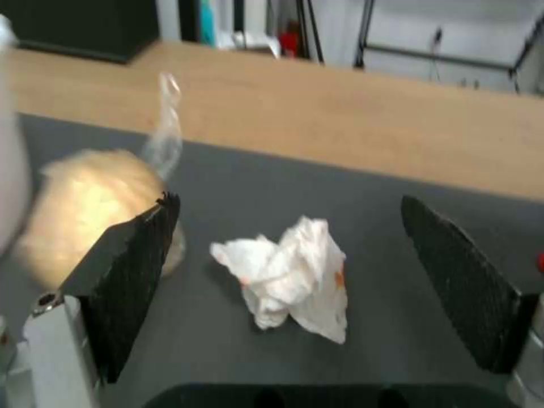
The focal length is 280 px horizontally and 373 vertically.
depth of the surface at (381, 95)
Use millimetres. Tell me briefly. About 422mm.
At what distance from the camera does the surface at (33, 247) appear? Use millimetres. Tell me briefly. Roughly 148mm from the viewpoint.
Depth estimate for the surface at (52, 177), please. Use millimetres. Tell me briefly. 155mm or so.
Which of these is closer to the viewer: the surface at (264, 186) or the surface at (424, 365)? Answer in a sentence. It looks like the surface at (424, 365) is nearer.
the depth at the surface at (311, 52)? Use millimetres. Answer in a sentence. Its depth is about 2524mm.
How far back from the lens is the surface at (462, 100)? Use millimetres. Tell me briefly. Estimated at 437mm.
Compute the norm of the vector from the surface at (311, 52) to the surface at (33, 247). Use millimetres. Tell me briefly. About 2636mm apart.
What is the true 3D distance from the surface at (52, 177) to the surface at (264, 186)? Use millimetres. Tell me briefly. Straight line: 153mm.
